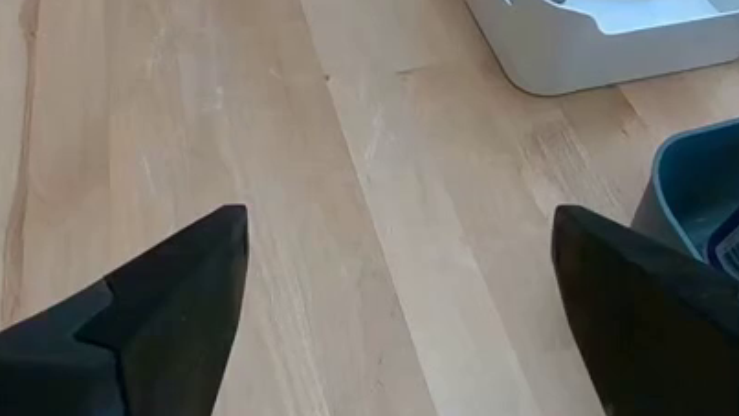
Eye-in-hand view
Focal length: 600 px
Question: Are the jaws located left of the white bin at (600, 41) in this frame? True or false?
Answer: true

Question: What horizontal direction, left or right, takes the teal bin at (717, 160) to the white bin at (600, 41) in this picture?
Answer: left

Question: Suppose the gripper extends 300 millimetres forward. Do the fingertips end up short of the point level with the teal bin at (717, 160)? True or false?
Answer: false

